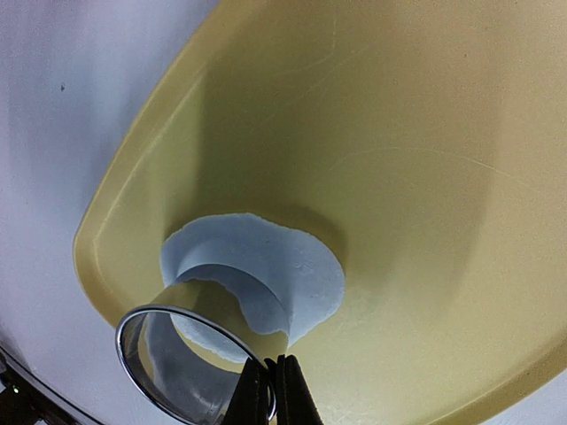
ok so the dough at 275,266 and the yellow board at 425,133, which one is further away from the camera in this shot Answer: I think the dough.
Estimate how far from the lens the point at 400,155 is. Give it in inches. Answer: It's 4.0 in away.
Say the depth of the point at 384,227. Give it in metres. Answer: That's 0.109 m.
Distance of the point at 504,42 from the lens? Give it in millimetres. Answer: It's about 77 mm away.
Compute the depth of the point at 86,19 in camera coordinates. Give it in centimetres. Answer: It's about 11.4 cm away.
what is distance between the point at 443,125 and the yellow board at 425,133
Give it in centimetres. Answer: Approximately 0.7 cm.
